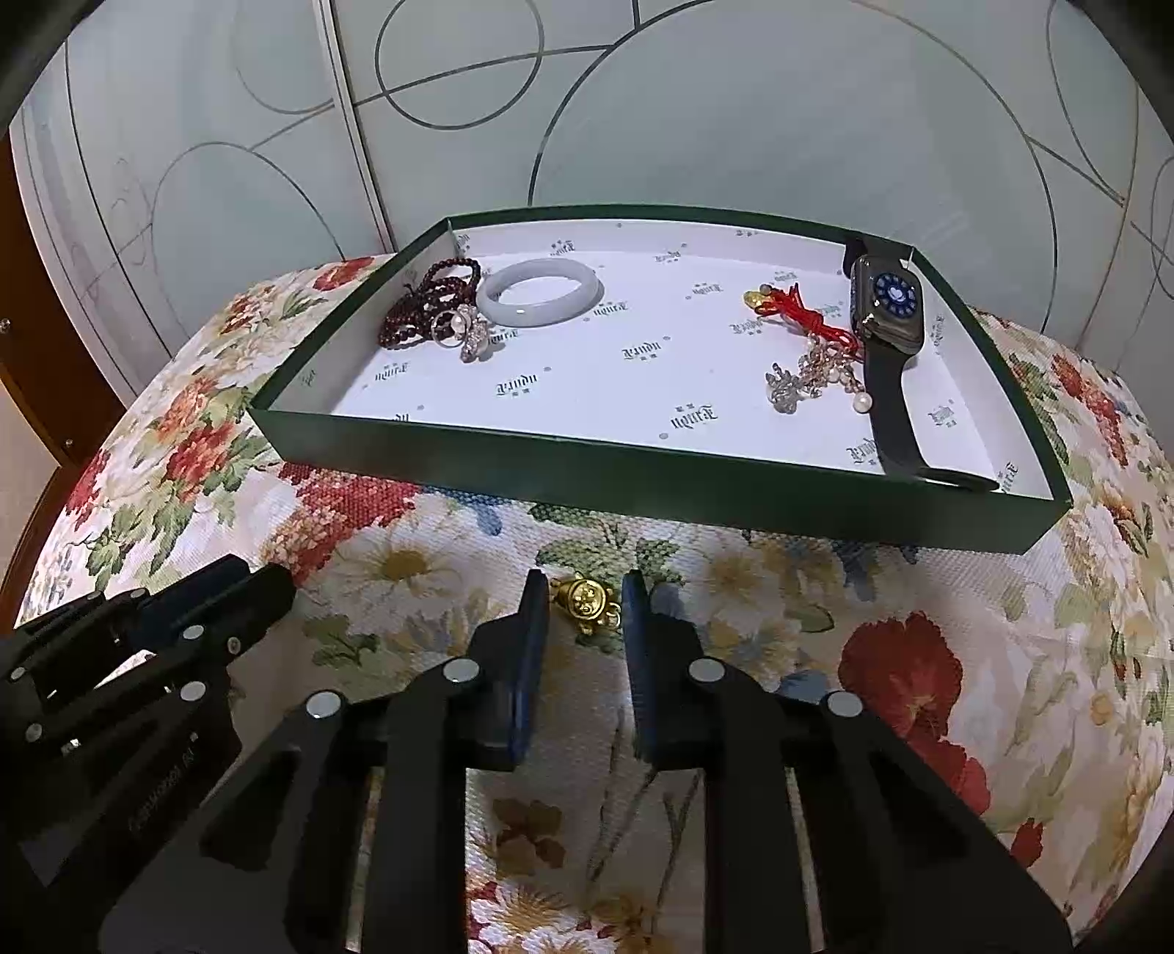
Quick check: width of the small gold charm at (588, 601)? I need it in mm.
14 mm
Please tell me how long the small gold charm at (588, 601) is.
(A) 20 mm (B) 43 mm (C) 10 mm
(A) 20 mm
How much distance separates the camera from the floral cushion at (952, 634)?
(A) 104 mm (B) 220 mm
(A) 104 mm
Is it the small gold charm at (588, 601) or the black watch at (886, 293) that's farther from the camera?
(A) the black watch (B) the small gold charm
(A) the black watch
